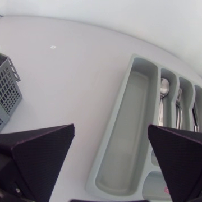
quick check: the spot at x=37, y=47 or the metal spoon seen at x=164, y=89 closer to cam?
metal spoon seen at x=164, y=89
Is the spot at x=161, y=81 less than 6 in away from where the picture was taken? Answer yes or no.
No
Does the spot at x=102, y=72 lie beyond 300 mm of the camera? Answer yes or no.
Yes
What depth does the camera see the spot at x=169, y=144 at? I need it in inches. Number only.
2.9
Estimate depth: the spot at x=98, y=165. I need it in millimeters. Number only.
184
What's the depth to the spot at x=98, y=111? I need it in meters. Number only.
0.286
